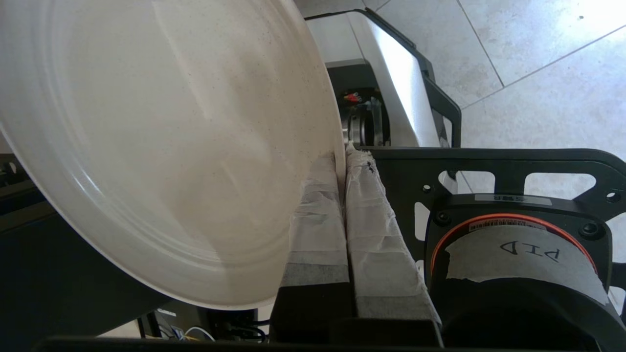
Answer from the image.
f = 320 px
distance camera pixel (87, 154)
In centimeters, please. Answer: 19.1
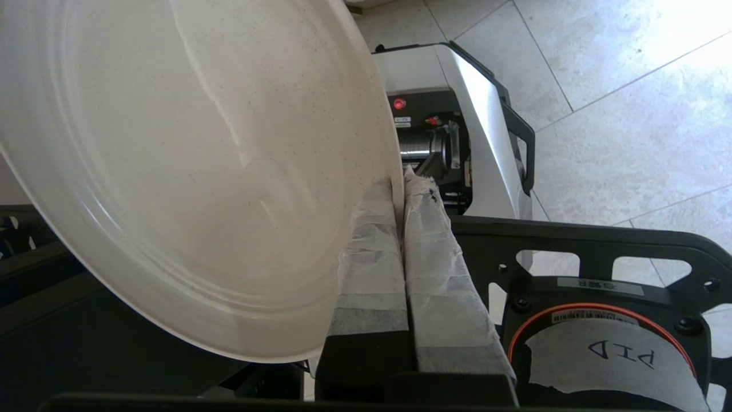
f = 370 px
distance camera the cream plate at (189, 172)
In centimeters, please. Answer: 20.1
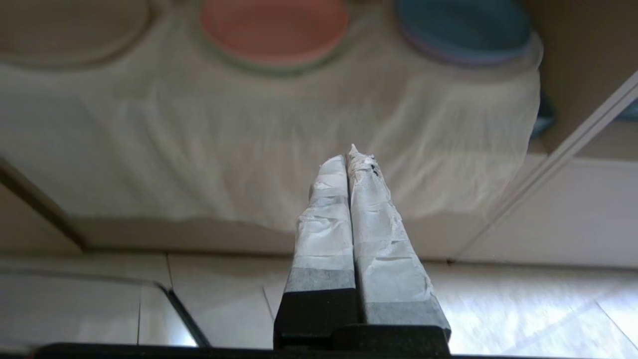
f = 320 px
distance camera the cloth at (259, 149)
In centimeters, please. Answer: 42.4
